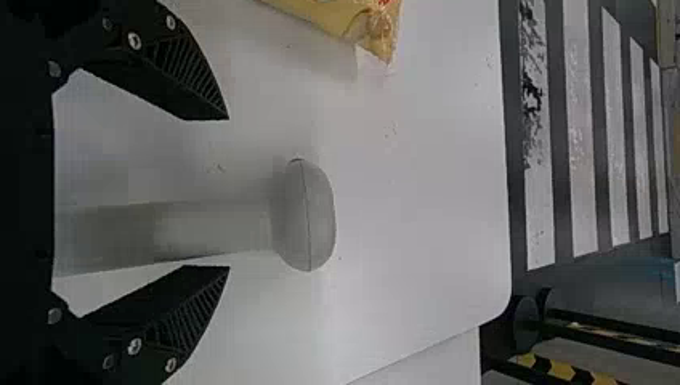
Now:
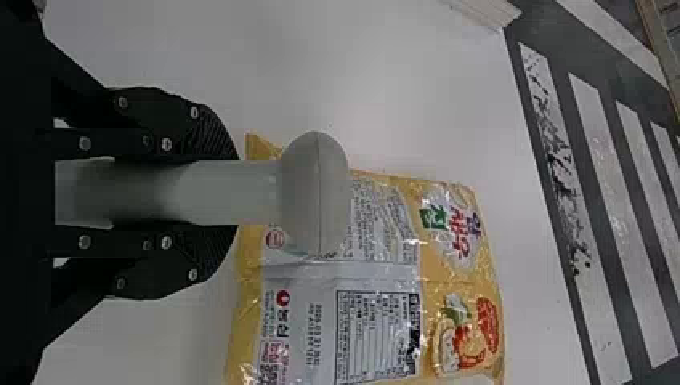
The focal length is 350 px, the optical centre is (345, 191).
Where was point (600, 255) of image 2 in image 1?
[552, 156]
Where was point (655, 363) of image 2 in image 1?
[577, 253]
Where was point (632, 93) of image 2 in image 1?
[621, 4]
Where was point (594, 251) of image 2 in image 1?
[547, 152]
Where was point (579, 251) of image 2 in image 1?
[534, 147]
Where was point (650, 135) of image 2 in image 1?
[626, 51]
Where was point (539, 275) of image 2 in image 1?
[473, 30]
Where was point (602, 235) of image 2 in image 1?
[558, 137]
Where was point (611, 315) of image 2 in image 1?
[550, 209]
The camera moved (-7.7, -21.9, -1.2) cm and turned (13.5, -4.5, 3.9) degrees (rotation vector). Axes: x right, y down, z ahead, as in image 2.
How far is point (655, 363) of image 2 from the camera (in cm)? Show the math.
Same point in image 1: (577, 253)
Lens distortion: small
Without the rotation = (577, 253) rotated by (-13.5, 4.5, -3.9) degrees = (645, 331)
Shift in y = 331 - 363 = -32 px
Pixels from centre = 331 - 191 = 140 px
Depth = (focal length * move down - pixels from centre * move ahead) / shift = (350 * (-21.9) - 140 * (-1.2)) / (-32) = (-7665 - (-168)) / (-32) = -7497 / (-32) = 234.3 cm
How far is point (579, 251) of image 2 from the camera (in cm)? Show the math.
Same point in image 1: (534, 147)
Lens distortion: small
Without the rotation = (534, 147) rotated by (-13.5, 4.5, -3.9) degrees = (569, 215)
Shift in y = 215 - 251 = -36 px
Pixels from centre = 215 - 191 = 24 px
Depth = (focal length * move down - pixels from centre * move ahead) / shift = (350 * (-21.9) - 24 * (-1.2)) / (-36) = (-7665 - (-28.8)) / (-36) = -7636.2 / (-36) = 212.1 cm
